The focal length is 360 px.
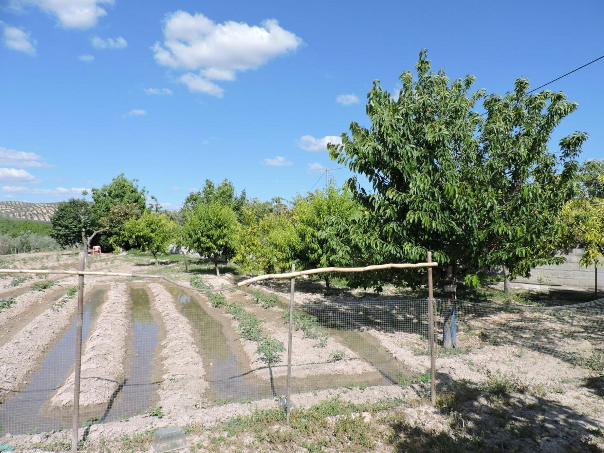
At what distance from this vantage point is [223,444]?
511 centimetres

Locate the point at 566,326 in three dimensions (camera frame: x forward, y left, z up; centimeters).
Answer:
(1083, -791, -301)

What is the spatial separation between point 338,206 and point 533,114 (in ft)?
26.4

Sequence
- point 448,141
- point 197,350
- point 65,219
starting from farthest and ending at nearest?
point 65,219, point 197,350, point 448,141

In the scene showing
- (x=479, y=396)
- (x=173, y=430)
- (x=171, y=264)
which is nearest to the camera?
(x=173, y=430)

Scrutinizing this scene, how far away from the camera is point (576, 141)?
7724mm

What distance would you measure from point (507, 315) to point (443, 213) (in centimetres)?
657

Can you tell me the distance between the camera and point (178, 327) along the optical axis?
11.4 meters

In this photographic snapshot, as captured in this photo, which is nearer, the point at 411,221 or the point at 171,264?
the point at 411,221

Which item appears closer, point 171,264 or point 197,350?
point 197,350

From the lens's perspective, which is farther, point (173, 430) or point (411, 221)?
point (411, 221)

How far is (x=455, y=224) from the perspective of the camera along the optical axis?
767 cm

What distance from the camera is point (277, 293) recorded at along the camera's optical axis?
17.7 metres

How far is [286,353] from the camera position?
907 centimetres

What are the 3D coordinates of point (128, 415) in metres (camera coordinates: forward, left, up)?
(6.12, 2.94, -3.19)

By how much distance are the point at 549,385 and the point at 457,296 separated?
928cm

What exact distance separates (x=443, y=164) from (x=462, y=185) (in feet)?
2.27

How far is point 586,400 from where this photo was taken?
6344mm

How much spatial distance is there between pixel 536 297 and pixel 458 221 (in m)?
10.6

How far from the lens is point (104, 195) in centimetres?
4558

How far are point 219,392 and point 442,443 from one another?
4.08m

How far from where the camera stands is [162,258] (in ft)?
125

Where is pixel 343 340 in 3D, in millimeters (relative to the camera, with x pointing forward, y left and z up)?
(10389, -1202, -3272)
